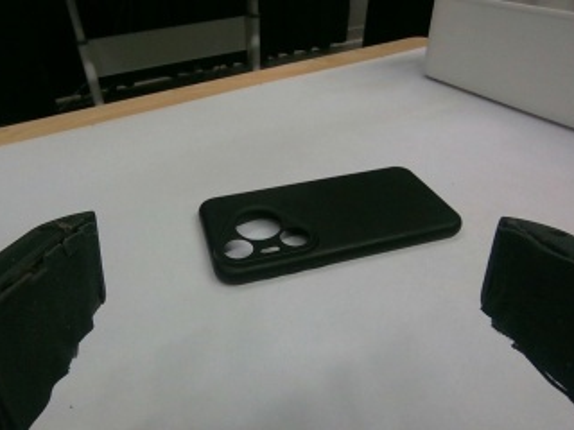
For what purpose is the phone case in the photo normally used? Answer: Protecting a mobile phone
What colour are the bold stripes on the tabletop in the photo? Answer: The tabletop has no bold stripes; its surface is plain white.
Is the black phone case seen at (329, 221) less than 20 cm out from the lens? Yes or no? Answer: No.
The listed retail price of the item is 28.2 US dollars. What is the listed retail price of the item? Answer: The listed retail price of the item is 28.2 US dollars.
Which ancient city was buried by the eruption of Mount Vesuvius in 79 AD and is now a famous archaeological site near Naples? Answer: The ancient city was Pompeii.
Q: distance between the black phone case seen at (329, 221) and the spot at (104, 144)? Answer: About 22.8 cm.
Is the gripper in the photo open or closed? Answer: The gripper is open.
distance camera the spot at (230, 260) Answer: About 22.3 cm.
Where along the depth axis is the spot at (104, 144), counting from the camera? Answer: About 34.8 cm.
